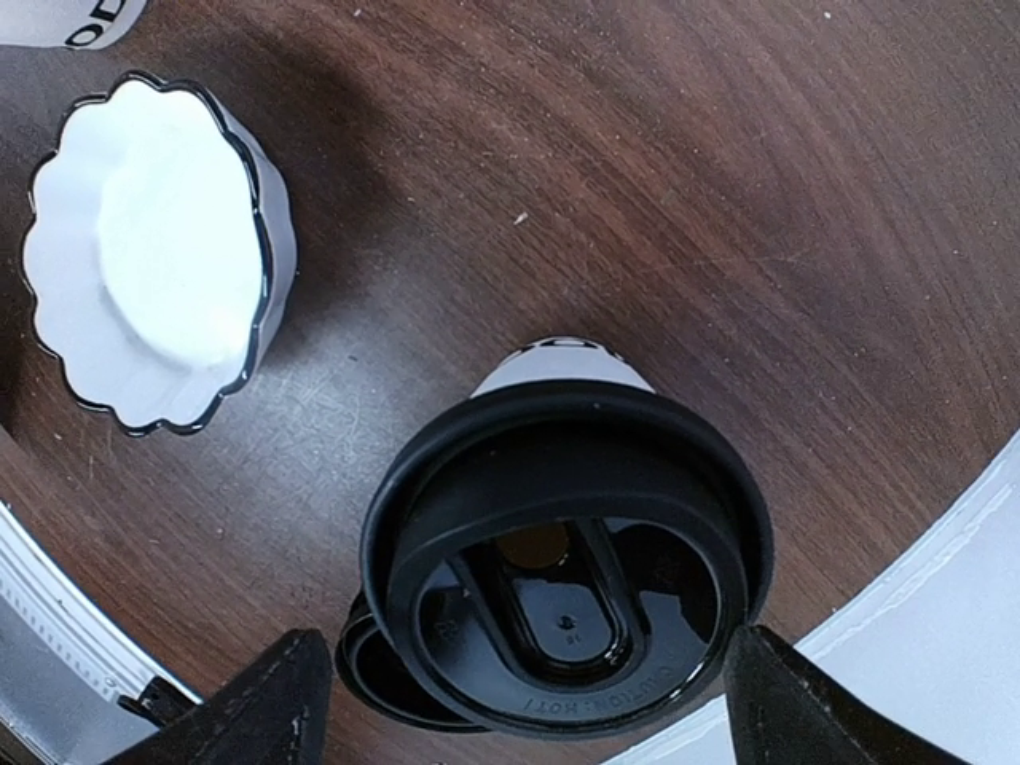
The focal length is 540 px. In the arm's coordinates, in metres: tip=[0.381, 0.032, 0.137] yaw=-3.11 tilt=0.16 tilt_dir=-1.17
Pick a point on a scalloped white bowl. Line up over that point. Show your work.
Scalloped white bowl: pixel (156, 322)
Where the gripper would land: (527, 650)
Offset right in the picture ~ -0.170 m
Offset up in the picture ~ 0.051 m
Picture right, in the arm's axes = (cos(yaw), sin(yaw)) = (cos(-3.11), sin(-3.11)) = (-1.000, -0.032)
Picture up, in the arm's axes = (-sin(yaw), cos(yaw)) = (0.032, -1.000)
Move = offset right * picture right + offset up * picture up = -0.170 * (-1.000, -0.032) + 0.051 * (0.032, -1.000) = (0.172, -0.046) m
New position = tip + move = (0.381, 0.032) + (0.172, -0.046) = (0.553, -0.014) m
Distance to move = sqrt(0.172**2 + (-0.046)**2) = 0.178 m
Lined up already (within 0.02 m)? 0.178 >= 0.02, so no
